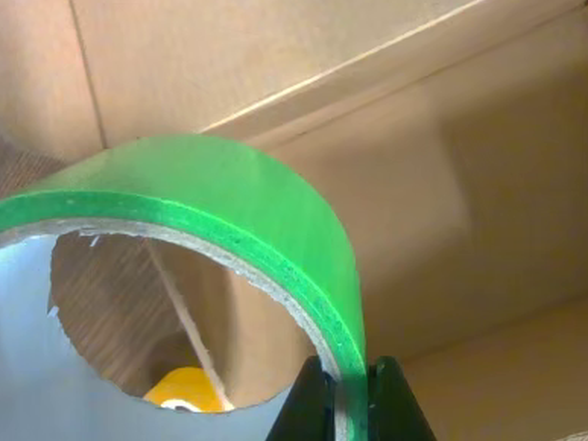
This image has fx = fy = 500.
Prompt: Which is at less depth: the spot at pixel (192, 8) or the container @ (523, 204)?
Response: The spot at pixel (192, 8)

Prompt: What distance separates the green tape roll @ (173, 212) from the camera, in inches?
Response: 3.0 in

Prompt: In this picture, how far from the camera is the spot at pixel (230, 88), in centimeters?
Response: 15.9 cm

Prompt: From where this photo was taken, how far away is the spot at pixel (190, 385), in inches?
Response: 10.8 in

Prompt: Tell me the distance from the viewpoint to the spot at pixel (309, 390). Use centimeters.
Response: 7.8 cm

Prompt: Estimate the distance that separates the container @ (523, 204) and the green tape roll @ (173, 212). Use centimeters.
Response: 20.0 cm

